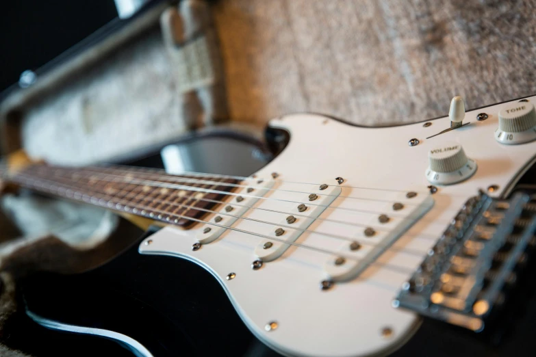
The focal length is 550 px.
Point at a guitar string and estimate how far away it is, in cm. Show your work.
Location: (324, 206)
Endpoints: (55, 170), (447, 222)
Size in pixels = sqrt((447 - 55)^2 + (222 - 170)^2) = 395 px
Actual size: about 30.5 cm
Distance from the camera = focal length * actual size / size in pixels = 550 * 30.5 / 395 = 42.5 cm
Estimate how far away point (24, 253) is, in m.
0.574
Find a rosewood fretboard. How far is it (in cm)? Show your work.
Location: (130, 189)
Endpoints: (11, 176), (222, 199)
Size in pixels = sqrt((222 - 11)^2 + (199 - 176)^2) = 212 px
Actual size: about 24.2 cm
Distance from the camera = focal length * actual size / size in pixels = 550 * 24.2 / 212 = 62.8 cm
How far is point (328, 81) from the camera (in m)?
0.628
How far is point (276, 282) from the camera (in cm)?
36.7
